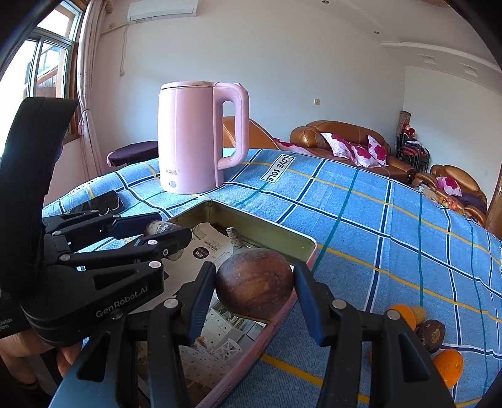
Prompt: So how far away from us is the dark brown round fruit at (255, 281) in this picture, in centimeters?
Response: 9.9 cm

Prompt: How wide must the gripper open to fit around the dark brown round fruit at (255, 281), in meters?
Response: 0.044 m

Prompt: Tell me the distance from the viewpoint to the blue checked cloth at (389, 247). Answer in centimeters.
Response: 23.1 cm

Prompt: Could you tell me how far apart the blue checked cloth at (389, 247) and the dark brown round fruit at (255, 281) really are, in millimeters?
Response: 240 mm

